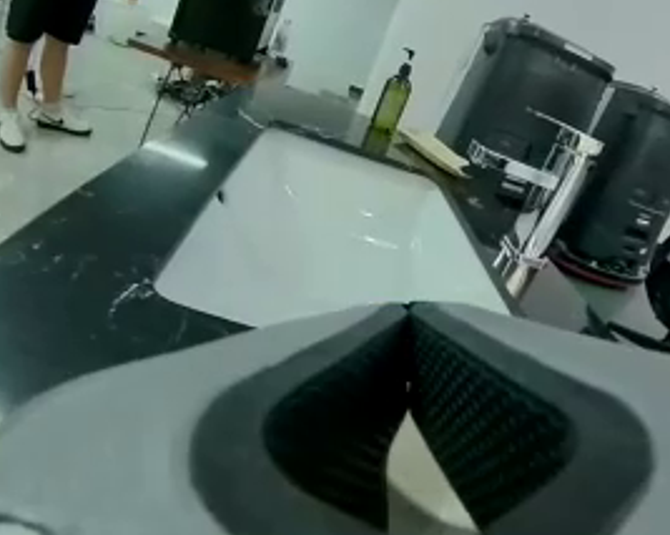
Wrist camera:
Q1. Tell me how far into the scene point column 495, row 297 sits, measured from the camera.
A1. 15.0 inches.

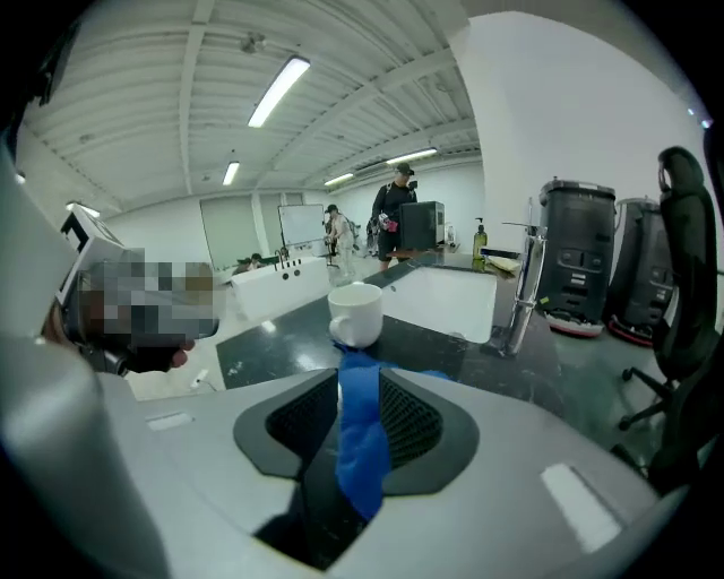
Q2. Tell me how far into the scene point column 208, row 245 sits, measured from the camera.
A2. 151.8 inches.

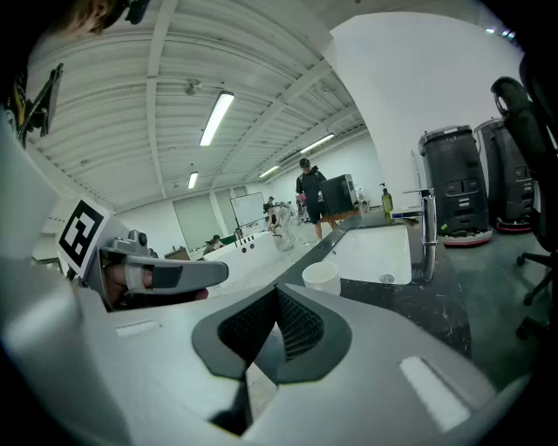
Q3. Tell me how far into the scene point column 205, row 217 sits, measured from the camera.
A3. 197.2 inches.

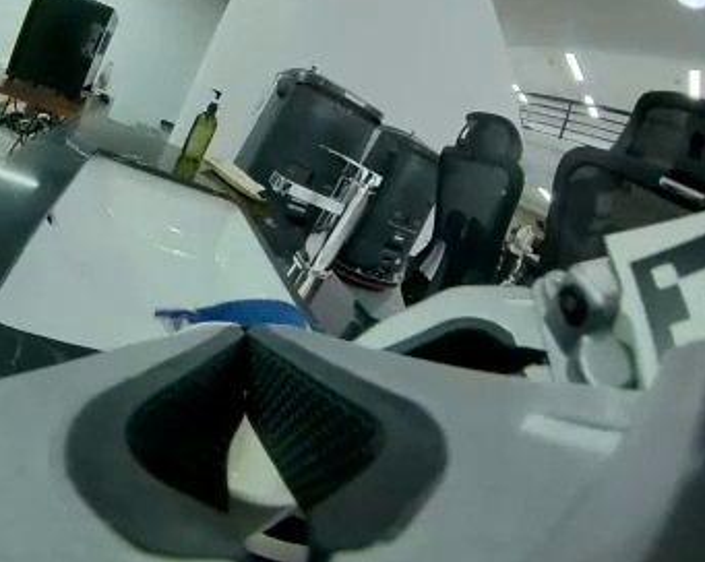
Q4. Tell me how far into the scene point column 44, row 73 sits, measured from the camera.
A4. 27.5 inches.

